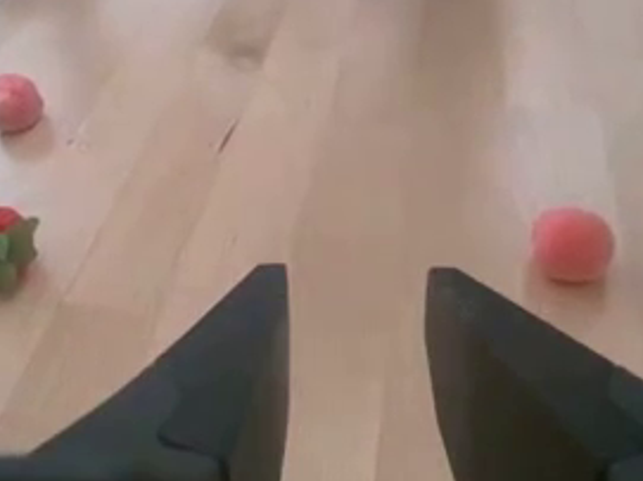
1. What distance is there between the point at (x=219, y=204) and the point at (x=247, y=178) (inches)? Round it. Tell me briefly.
It comes to 1 in.
2. Is the point at (x=399, y=306) more in the foreground than the point at (x=587, y=437)? Yes or no?
no
3. Which is nearest the camera out of the point at (x=247, y=178) and the point at (x=207, y=60)? Tell me briefly.
The point at (x=247, y=178), it seems.
4. Work out which of the point at (x=219, y=204) and the point at (x=497, y=29) is closer to the camera. Tell me briefly.
Pretty sure it's the point at (x=219, y=204).
5. what is distance of the point at (x=525, y=418) to the camera
Measure in inches. Round it. Tell me briefly.
I'd estimate 3 in.
6. Tell me how far it is between the point at (x=587, y=437) and the point at (x=207, y=60). Measure in inches. Round it. Tell me briefly.
I get 17 in.
